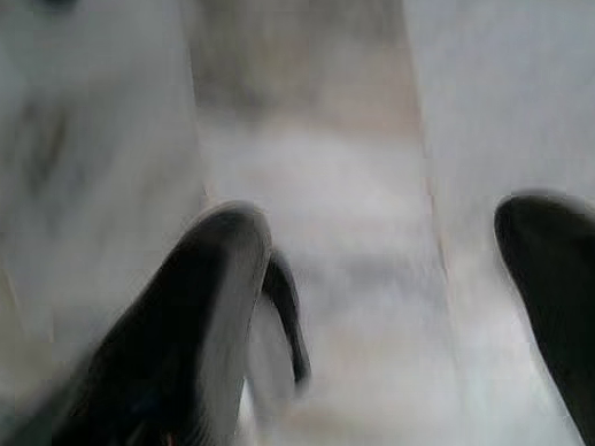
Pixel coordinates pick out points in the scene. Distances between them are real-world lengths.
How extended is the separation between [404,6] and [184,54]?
1.034 feet

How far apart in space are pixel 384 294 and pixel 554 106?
0.34 meters

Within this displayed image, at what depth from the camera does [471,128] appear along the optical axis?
2.011ft

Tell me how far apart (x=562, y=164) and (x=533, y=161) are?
38mm

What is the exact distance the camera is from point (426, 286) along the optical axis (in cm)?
61.4

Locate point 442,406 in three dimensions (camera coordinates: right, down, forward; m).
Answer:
(0.192, 0.241, 0.613)

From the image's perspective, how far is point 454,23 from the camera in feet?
2.03

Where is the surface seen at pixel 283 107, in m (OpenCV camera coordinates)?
(-0.020, -0.159, 0.635)

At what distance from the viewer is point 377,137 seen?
62.3 centimetres

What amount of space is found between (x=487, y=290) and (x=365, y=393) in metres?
0.21

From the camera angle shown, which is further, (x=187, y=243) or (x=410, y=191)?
(x=410, y=191)

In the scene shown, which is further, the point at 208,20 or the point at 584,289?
the point at 208,20

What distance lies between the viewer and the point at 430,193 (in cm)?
61.5

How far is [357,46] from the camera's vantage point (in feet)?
2.06

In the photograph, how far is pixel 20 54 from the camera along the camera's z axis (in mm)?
755

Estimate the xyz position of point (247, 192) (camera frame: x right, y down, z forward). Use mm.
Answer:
(-68, -42, 637)

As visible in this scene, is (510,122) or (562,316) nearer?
(562,316)

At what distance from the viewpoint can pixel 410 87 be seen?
2.038 feet

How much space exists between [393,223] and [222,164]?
0.809ft

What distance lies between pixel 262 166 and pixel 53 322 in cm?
36.9

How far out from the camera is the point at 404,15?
0.62 meters
